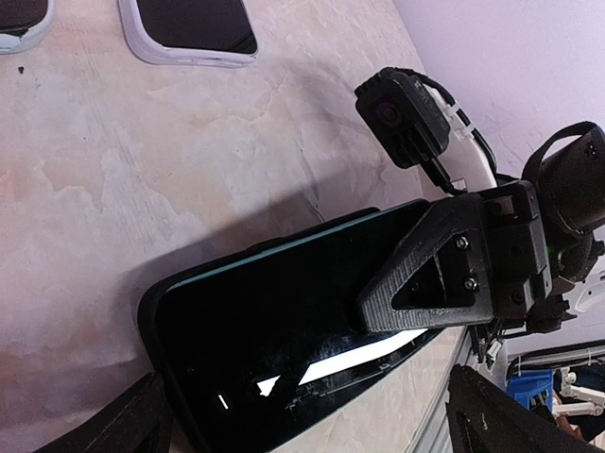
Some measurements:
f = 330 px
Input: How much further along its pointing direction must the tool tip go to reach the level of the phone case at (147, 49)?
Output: 0.068 metres
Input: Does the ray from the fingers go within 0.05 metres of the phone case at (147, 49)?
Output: no
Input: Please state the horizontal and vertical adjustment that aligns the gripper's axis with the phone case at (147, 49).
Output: left by 0.063 metres; up by 0.102 metres
